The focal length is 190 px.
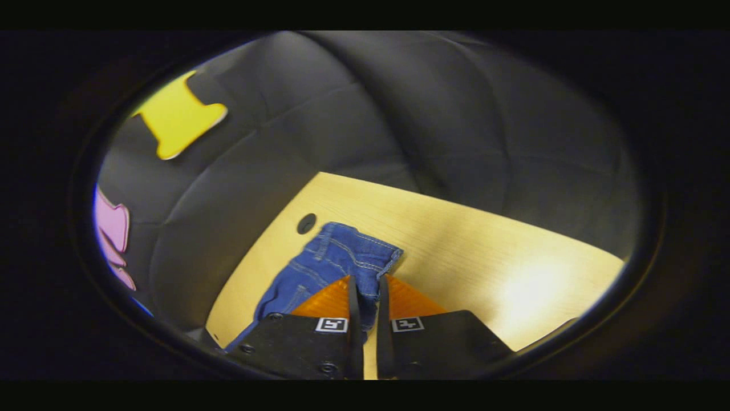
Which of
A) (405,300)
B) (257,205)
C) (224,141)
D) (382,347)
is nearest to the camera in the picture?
(382,347)

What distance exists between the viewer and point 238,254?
371 mm

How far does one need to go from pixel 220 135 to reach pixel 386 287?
41.5 cm

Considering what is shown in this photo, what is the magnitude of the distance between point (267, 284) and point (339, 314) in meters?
0.263

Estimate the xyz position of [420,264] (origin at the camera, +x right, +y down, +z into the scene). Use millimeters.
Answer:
(60, 68, 186)

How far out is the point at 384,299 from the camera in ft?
0.328

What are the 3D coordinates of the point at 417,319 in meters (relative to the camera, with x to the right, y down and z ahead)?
(0.024, 0.058, 0.068)

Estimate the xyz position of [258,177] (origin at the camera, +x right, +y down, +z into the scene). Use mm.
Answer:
(-250, -85, 366)

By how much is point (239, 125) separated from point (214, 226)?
26.5 cm

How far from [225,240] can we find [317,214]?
0.263m

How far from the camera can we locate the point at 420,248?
0.653 ft

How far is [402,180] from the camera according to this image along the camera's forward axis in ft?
1.800

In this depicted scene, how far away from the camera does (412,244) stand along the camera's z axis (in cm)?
20.7

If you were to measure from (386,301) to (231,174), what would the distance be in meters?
0.409

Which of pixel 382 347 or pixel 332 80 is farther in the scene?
pixel 332 80

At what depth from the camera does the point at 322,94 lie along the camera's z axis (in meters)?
0.368

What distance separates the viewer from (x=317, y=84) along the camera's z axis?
343mm

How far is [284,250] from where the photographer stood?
0.314 meters

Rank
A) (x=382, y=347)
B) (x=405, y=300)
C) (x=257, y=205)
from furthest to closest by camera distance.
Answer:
(x=257, y=205) > (x=405, y=300) > (x=382, y=347)

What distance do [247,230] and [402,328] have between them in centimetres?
43.9

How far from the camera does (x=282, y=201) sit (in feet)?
1.372

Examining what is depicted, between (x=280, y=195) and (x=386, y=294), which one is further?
(x=280, y=195)
